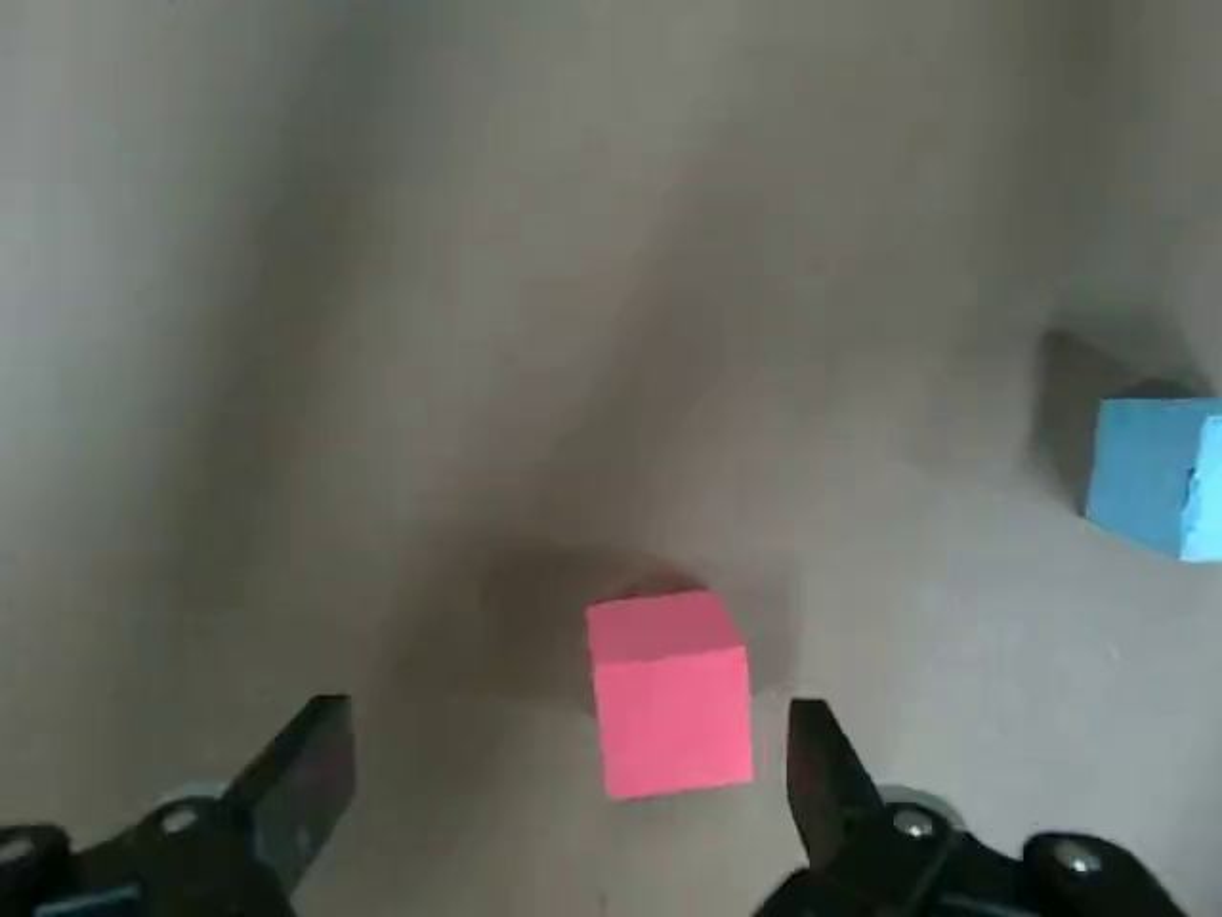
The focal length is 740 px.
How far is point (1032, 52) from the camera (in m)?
0.309
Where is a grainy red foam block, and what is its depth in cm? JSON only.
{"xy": [673, 682], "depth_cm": 27.9}
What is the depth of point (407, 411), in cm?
31.4
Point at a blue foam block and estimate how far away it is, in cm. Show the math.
Location: (1156, 478)
Opposite edges: (1153, 400), (1153, 547)
Apparent size = 547 - 400 = 147 px
True size ≈ 6.3 cm
Distance = focal length * true size / apparent size = 740 * 6.3 / 147 = 31.7 cm
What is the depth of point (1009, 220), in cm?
32.3
